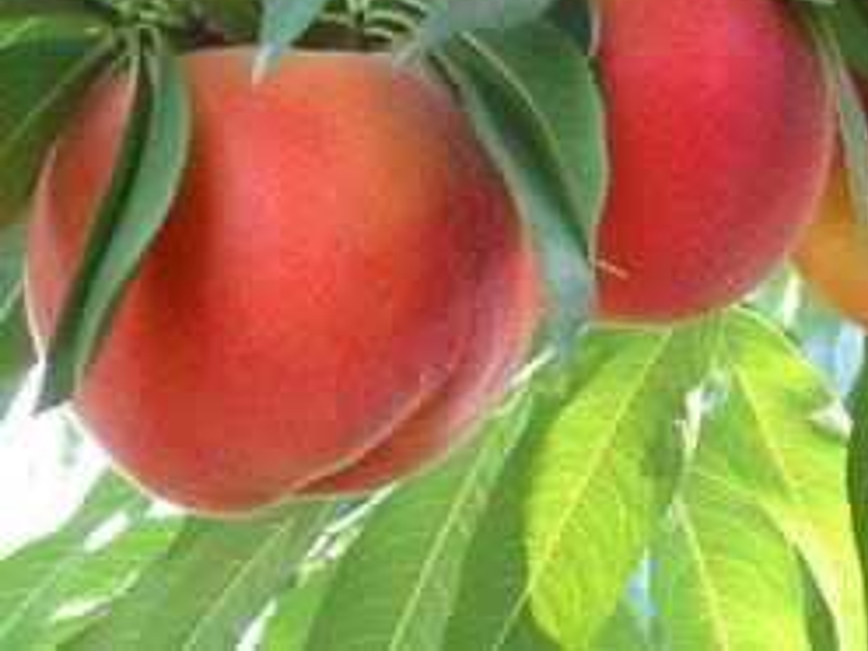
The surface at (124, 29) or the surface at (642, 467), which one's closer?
The surface at (124, 29)

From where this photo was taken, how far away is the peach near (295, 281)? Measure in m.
0.656 meters

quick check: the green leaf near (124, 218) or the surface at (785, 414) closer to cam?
The green leaf near (124, 218)

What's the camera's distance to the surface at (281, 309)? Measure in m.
0.656 meters

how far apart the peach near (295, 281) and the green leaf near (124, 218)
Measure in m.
0.030 meters

